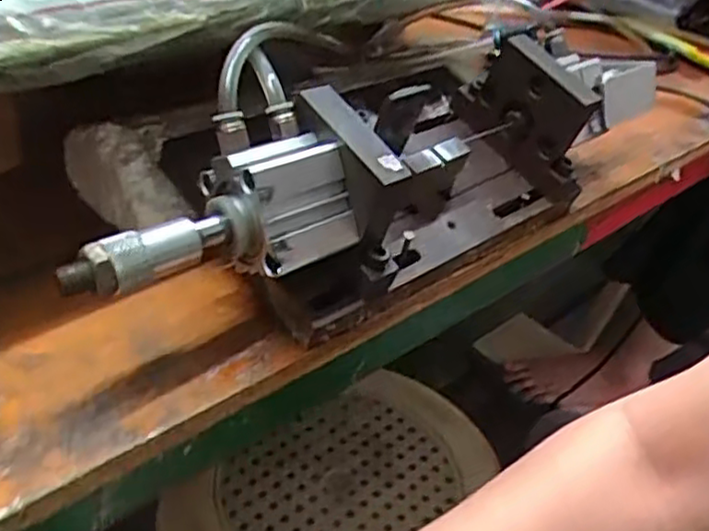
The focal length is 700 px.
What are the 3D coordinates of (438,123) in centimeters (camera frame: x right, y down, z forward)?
(6.0, -10.2, 50.1)

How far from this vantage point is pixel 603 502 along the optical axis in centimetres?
31.1

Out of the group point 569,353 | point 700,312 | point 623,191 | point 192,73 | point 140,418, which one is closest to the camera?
point 140,418

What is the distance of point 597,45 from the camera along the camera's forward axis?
30.69 inches

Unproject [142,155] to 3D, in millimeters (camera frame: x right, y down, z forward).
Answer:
(-125, -65, 411)

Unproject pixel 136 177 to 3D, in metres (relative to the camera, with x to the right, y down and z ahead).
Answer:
(-0.127, -0.052, 0.408)

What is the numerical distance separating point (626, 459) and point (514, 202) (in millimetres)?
201

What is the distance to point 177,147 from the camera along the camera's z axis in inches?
16.31

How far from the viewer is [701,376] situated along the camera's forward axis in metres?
0.312

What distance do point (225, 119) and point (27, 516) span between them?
0.618 ft

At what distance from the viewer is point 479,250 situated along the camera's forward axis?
17.15 inches

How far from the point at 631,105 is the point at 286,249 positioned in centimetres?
31.7

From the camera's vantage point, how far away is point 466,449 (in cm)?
72.0

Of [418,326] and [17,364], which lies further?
[418,326]

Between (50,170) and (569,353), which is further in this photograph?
(569,353)

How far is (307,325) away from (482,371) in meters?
1.041

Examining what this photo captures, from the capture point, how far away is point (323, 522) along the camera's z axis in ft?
2.069

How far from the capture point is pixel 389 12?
45.9cm

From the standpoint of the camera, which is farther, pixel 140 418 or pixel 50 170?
pixel 50 170

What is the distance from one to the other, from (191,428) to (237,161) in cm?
12.6

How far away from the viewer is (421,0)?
465 mm

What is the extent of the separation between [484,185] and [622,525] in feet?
0.771

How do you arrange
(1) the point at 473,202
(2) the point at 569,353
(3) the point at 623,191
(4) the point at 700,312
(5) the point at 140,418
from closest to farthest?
(5) the point at 140,418, (1) the point at 473,202, (3) the point at 623,191, (4) the point at 700,312, (2) the point at 569,353
